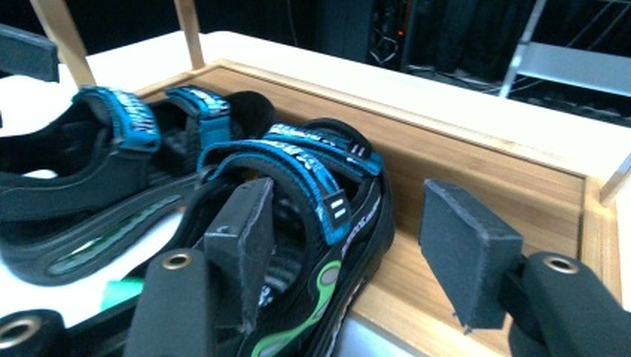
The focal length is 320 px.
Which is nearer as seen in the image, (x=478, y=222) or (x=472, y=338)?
(x=478, y=222)

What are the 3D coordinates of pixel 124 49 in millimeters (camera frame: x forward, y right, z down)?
(518, -307, -207)

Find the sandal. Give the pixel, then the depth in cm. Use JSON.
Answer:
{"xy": [313, 179], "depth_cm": 13.0}

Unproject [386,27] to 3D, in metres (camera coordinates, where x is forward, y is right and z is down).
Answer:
(1.706, 0.377, -0.799)

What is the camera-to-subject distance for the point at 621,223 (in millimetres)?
232

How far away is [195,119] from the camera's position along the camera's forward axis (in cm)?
20.4

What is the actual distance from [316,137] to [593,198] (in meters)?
0.216

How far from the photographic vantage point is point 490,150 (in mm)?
291

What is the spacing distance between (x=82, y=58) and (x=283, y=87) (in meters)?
0.204

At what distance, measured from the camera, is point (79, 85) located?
0.319 m

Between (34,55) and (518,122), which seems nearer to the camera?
(34,55)

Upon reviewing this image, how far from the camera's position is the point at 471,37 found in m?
1.941

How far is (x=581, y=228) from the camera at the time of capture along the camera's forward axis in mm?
220

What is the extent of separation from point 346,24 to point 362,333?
1.501 meters

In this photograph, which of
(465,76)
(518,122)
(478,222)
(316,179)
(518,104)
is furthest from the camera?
(465,76)

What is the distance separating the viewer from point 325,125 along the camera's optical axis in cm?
20.5

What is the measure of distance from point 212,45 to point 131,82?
199 mm

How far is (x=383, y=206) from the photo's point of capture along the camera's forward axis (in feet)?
0.588
